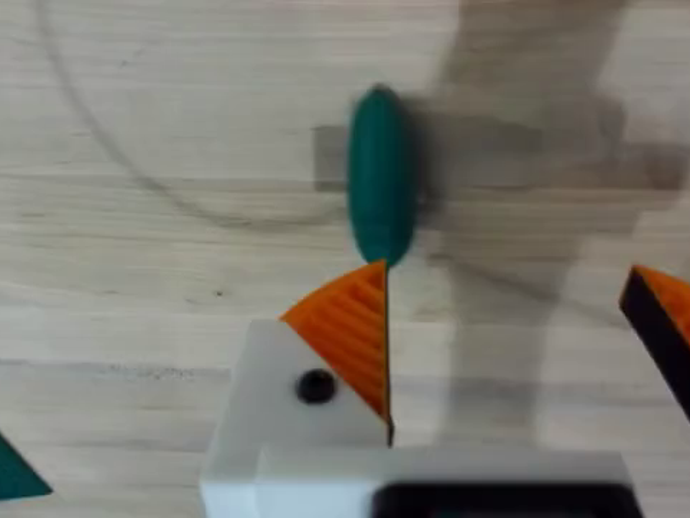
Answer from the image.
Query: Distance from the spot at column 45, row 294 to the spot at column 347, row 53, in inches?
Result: ~9.4 in
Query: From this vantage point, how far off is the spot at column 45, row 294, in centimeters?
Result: Maybe 33.9 cm.
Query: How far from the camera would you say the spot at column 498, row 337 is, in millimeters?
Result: Somewhere near 317 mm.
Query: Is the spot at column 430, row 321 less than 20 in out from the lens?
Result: yes
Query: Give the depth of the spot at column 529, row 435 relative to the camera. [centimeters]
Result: Somewhere near 36.3 cm.
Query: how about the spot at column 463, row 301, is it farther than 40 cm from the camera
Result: no
